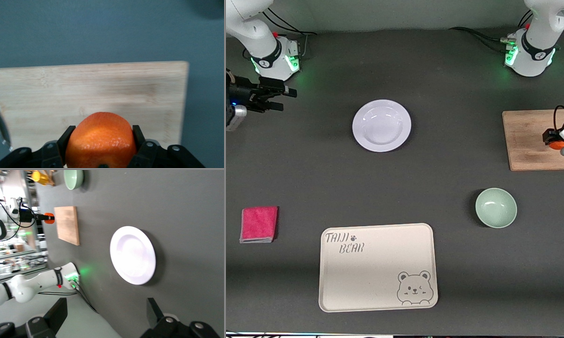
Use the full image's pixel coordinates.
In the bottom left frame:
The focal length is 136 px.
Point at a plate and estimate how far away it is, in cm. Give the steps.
Location: (133, 255)
Opposite edges: (121, 228), (145, 283)
Size in pixels = √((145 - 121)² + (283 - 228)²) = 60 px
Physical size ≈ 21.5 cm
Distance = focal length · physical size / size in pixels = 136 · 21.5 / 60 = 48.7 cm
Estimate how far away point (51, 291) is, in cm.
102.7
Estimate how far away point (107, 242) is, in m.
0.635
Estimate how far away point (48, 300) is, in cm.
97.6
